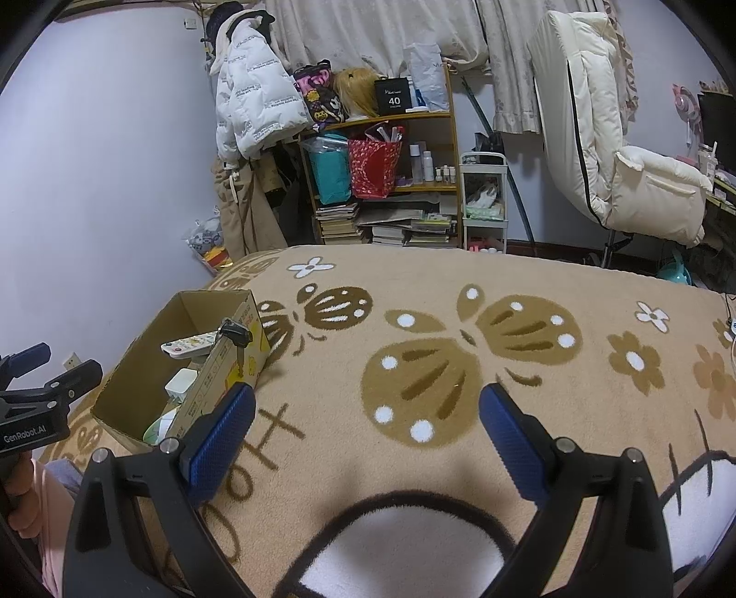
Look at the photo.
Is point column 336, row 258 more remote from the camera than point column 456, row 338? Answer: yes
Depth of point column 165, row 192 from the viewer? Answer: 1083 mm
Of the two, point column 468, row 492 and point column 403, row 153, which is closest to the camera? Answer: point column 468, row 492
How far apart, point to point, are point column 499, row 113 and point column 468, row 492? Answer: 1360 mm
How far from the camera would you say point column 144, row 223 is? Answer: 1013 mm
what depth is point column 499, row 113 at Answer: 945 mm
